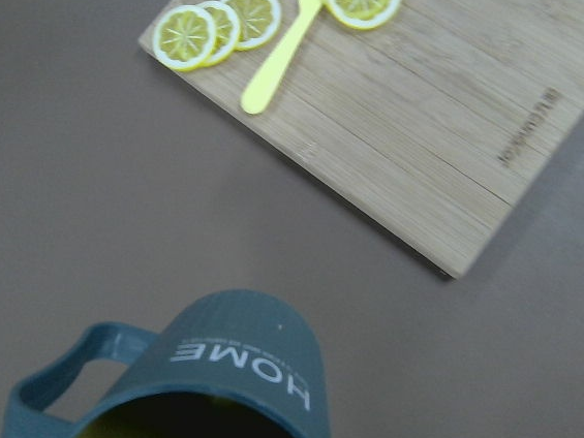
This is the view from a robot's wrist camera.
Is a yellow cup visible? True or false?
False
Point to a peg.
I can't see the peg here.
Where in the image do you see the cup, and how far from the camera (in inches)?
235,383, 5.1 inches
